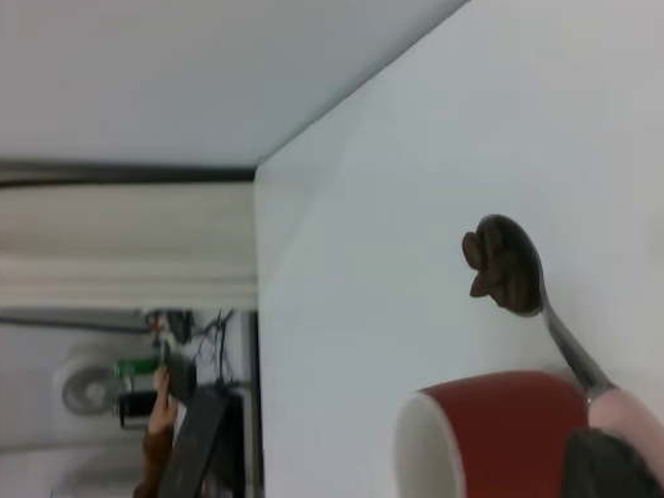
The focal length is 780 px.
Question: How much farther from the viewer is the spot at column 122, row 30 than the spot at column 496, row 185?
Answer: Roughly 9.1 centimeters farther from the camera.

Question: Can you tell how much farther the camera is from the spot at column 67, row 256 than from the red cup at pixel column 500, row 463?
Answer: 65.7 centimeters behind.

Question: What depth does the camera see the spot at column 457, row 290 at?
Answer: 51.9 centimeters.

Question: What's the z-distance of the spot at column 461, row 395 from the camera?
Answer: Somewhere near 37.0 centimeters.

